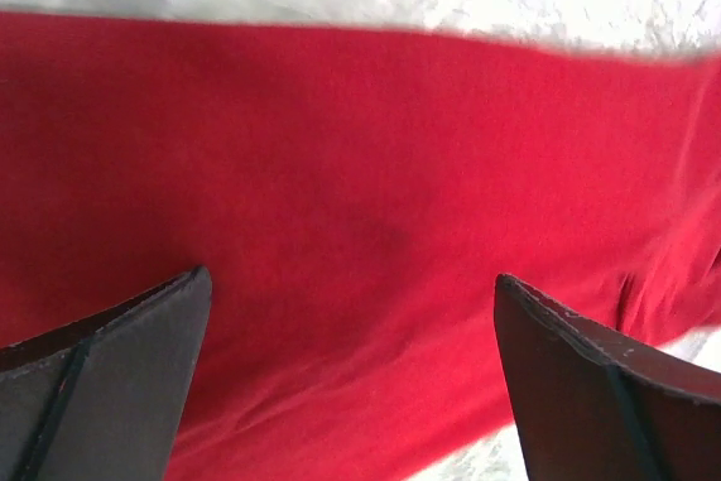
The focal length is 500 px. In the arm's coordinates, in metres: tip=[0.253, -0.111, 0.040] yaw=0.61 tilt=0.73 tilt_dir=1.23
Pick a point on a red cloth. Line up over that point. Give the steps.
Red cloth: pixel (352, 177)
Going straight down, the gripper lands at: (305, 245)
Gap right in the image ≈ 0.019 m
Gap up in the image ≈ 0.021 m
Image right, in the arm's axes = (cos(yaw), sin(yaw)) = (cos(0.61), sin(0.61)) = (0.820, 0.573)
Image up, in the arm's axes = (-sin(yaw), cos(yaw)) = (-0.573, 0.820)
Move = gap right × image right + gap up × image up = 0.019 × (0.820, 0.573) + 0.021 × (-0.573, 0.820) = (0.004, 0.028) m
New position = tip + move = (0.253, -0.111) + (0.004, 0.028) = (0.257, -0.083) m
Length of the move = √(0.004² + 0.028²) = 0.028 m
Already lined up (within 0.02 m)? 0.028 ≥ 0.02, so no
